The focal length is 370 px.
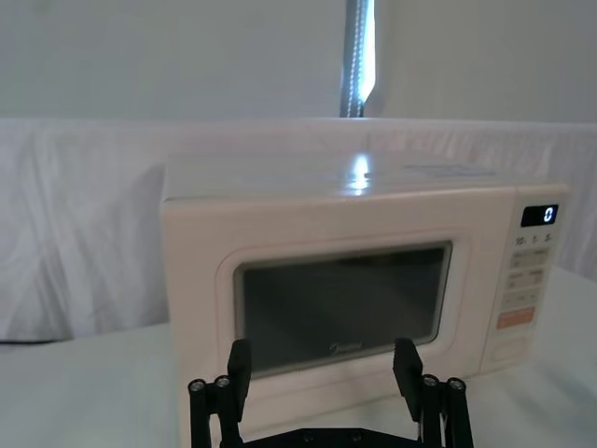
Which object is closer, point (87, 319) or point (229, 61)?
point (87, 319)

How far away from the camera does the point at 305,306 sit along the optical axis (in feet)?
1.136

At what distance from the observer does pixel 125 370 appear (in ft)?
1.534

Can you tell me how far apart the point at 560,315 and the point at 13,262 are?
856 mm

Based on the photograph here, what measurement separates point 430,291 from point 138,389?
357mm

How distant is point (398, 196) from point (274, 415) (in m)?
0.249

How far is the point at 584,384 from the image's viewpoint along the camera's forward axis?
0.459 metres

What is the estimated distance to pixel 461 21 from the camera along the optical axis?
92.9 cm

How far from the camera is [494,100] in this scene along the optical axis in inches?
40.98

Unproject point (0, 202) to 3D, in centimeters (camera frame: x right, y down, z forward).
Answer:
(-41.4, -3.0, 50.4)

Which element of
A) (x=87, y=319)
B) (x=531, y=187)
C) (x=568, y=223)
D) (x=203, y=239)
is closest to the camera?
(x=203, y=239)

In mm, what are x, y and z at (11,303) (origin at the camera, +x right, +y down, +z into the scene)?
(-428, 118, 541)

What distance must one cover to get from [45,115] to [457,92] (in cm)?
95.6

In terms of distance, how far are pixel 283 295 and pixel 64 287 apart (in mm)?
416

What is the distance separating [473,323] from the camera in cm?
42.6

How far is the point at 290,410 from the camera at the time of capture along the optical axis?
0.374 metres

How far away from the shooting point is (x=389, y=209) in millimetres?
337

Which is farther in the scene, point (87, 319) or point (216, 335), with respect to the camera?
point (87, 319)

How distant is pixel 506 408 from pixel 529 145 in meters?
0.657

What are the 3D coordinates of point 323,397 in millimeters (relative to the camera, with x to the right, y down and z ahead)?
(23, 180, 384)

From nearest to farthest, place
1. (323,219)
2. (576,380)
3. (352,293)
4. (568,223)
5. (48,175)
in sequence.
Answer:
(323,219) → (352,293) → (576,380) → (48,175) → (568,223)

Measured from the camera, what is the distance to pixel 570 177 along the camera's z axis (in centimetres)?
93.7

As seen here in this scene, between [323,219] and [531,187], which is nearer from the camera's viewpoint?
[323,219]
